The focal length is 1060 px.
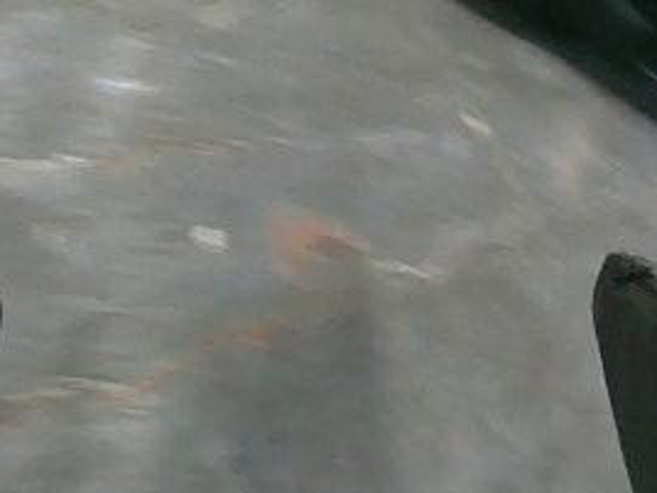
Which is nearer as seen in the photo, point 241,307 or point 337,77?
point 241,307

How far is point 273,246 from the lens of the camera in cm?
22.6

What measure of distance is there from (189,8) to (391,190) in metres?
0.061

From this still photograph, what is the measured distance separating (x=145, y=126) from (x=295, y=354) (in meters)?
0.057

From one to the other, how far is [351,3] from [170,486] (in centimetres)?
11.8

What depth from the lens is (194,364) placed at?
213 millimetres

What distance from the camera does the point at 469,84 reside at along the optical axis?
25.5 centimetres

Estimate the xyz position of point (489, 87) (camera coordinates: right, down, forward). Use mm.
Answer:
(39, -39, 256)

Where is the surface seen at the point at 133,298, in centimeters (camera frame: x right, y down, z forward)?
(-3.9, 1.0, 21.2)

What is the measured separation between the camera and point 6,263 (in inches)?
8.08

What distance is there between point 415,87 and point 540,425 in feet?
0.268

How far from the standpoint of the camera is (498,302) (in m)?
0.242

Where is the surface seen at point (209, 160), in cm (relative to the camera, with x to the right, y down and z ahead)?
(-2.5, -1.9, 22.6)

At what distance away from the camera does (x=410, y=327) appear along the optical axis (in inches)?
9.14

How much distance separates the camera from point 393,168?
9.50 inches

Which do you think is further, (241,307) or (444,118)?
(444,118)

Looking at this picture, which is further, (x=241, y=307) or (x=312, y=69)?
(x=312, y=69)

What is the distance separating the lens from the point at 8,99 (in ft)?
0.701

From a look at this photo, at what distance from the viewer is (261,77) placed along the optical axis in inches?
9.28

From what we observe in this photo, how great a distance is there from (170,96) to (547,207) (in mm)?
93
